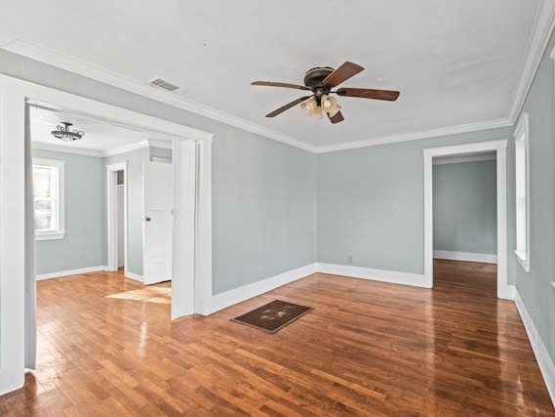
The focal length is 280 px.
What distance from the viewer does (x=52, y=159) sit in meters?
5.64

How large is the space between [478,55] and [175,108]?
3.03m

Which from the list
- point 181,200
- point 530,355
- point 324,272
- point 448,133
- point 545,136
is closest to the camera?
point 545,136

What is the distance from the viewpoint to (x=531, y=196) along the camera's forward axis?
2.47 metres

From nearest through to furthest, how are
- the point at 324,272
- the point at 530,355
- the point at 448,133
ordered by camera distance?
the point at 530,355
the point at 448,133
the point at 324,272

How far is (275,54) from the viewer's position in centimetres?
228

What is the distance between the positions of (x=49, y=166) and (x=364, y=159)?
610 cm

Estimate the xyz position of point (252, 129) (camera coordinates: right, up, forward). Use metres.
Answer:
(-0.37, 1.19, 4.20)

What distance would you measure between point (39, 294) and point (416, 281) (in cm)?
603

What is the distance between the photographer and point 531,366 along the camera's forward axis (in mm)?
2169

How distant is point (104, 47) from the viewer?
225 cm

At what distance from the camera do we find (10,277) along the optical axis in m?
2.17

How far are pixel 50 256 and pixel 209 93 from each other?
4.89 m

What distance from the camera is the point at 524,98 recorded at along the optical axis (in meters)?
2.79

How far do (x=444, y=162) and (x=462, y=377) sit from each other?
21.0ft

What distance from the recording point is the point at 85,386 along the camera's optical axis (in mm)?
2147

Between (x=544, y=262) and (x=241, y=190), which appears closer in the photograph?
(x=544, y=262)

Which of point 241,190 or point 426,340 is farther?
point 241,190

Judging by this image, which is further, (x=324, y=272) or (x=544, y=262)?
(x=324, y=272)

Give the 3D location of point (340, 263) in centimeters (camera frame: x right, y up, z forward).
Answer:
(126, -108, 542)

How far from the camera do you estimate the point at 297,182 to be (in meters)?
5.23

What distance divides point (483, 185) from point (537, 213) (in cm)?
541

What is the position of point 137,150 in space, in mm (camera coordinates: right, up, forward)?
(-2727, 1121, 5557)
